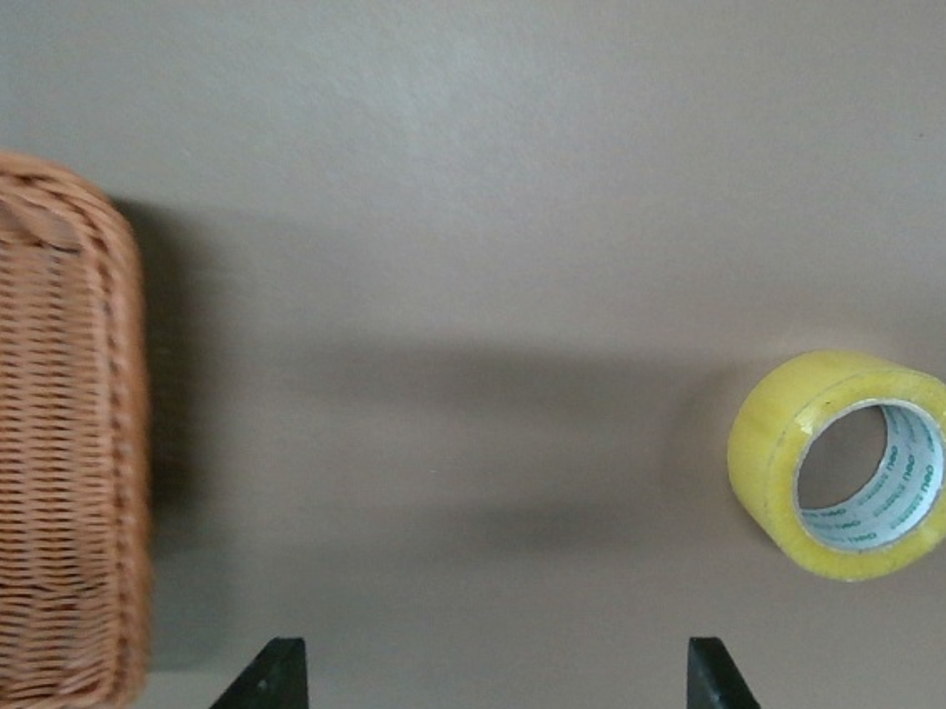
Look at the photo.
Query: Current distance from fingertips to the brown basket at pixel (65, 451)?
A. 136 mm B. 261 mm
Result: B
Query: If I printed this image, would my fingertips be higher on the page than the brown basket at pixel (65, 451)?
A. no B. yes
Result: A
